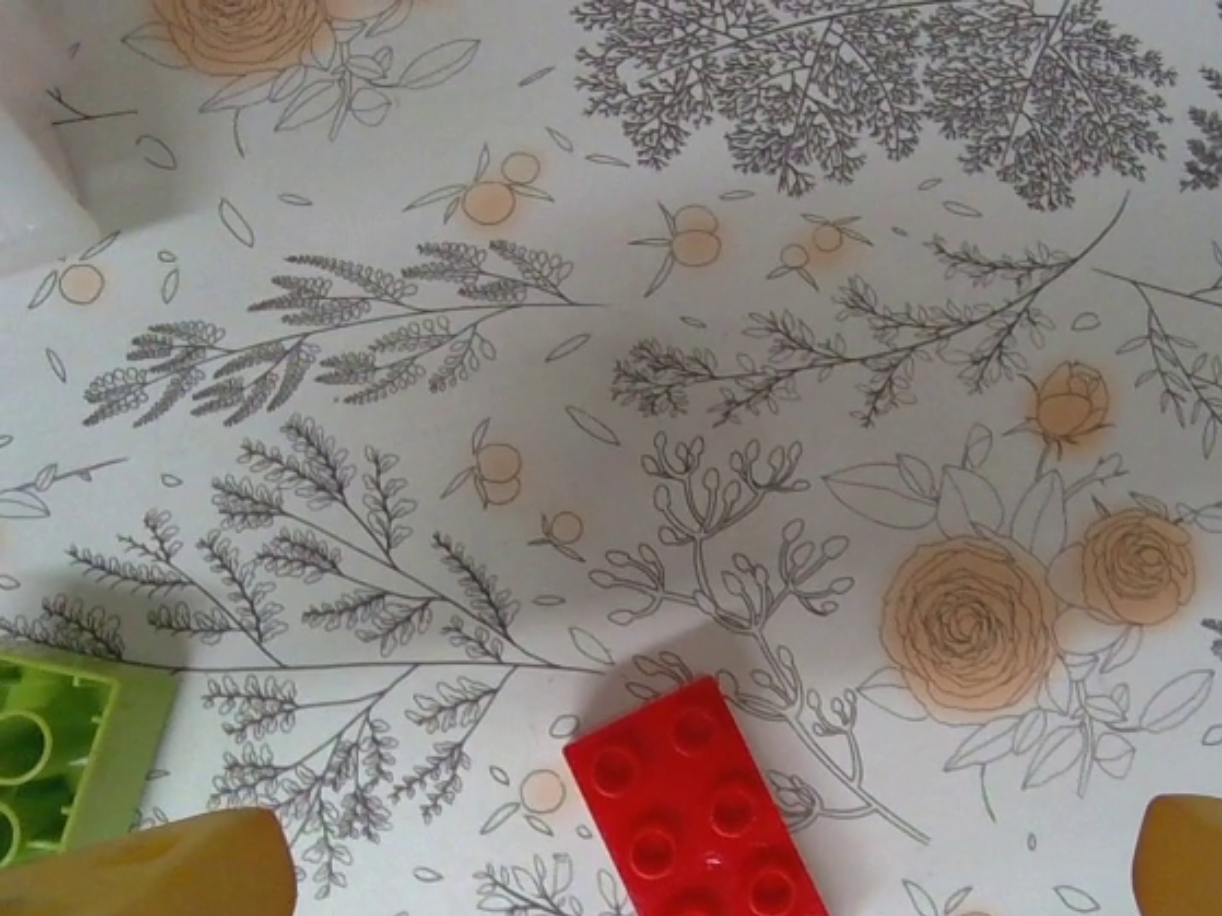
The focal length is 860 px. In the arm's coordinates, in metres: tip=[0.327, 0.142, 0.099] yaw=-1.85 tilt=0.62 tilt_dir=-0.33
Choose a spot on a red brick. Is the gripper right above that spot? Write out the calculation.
Red brick: at (711, 864)
Spot straight below the gripper: (699, 781)
Offset right in the image ~ 0.002 m
Offset up in the image ~ -0.015 m
Image right, in the arm's axes = (cos(yaw), sin(yaw)) = (cos(-1.85), sin(-1.85)) = (-0.276, -0.961)
Image up, in the arm's axes = (-sin(yaw), cos(yaw)) = (0.961, -0.276)
Move = offset right * image right + offset up * image up = 0.002 * (-0.276, -0.961) + (-0.015) * (0.961, -0.276) = (-0.015, 0.002) m
Goal = tip + move = (0.327, 0.142) + (-0.015, 0.002) = (0.312, 0.144) m
Length of the move = sqrt((-0.015)**2 + 0.002**2) = 0.015 m
Lined up (within 0.02 m)? 0.015 < 0.02, so yes
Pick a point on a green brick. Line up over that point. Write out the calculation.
Green brick: at (55, 744)
Spot straight below the gripper: (699, 781)
Offset right in the image ~ -0.116 m
Offset up in the image ~ 0.008 m
Image right, in the arm's axes = (cos(yaw), sin(yaw)) = (cos(-1.85), sin(-1.85)) = (-0.276, -0.961)
Image up, in the arm's axes = (-sin(yaw), cos(yaw)) = (0.961, -0.276)
Move = offset right * image right + offset up * image up = -0.116 * (-0.276, -0.961) + 0.008 * (0.961, -0.276) = (0.040, 0.109) m
Goal = tip + move = (0.327, 0.142) + (0.040, 0.109) = (0.367, 0.251) m
Length of the move = sqrt(0.040**2 + 0.109**2) = 0.116 m
Lined up before moving (within 0.02 m)? 0.116 >= 0.02, so no
